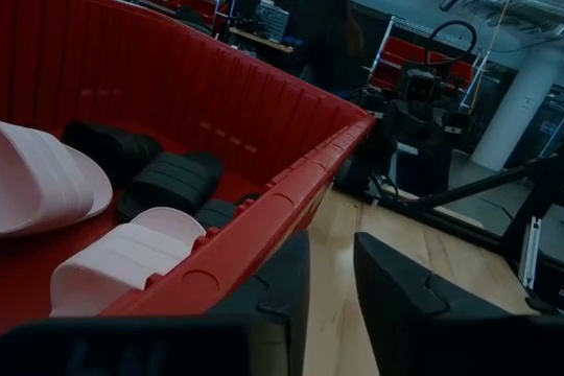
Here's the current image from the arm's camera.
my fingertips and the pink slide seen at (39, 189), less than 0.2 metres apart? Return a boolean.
false
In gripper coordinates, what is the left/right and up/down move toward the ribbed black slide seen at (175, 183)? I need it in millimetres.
156 millimetres to the left; 68 millimetres down
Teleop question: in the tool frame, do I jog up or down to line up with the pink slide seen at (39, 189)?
down
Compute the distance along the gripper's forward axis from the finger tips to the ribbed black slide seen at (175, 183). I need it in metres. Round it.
0.27 metres
